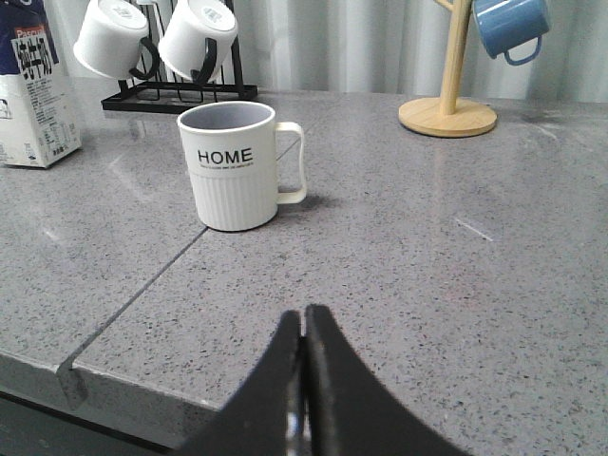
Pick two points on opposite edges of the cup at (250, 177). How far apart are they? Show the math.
Real span ≈ 11.5 cm
Endpoints: (234, 102), (261, 224)
Apparent span = √((261 - 234)² + (224 - 102)²) = 125 px
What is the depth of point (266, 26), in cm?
79.1
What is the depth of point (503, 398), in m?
0.258
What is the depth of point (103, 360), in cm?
29.4
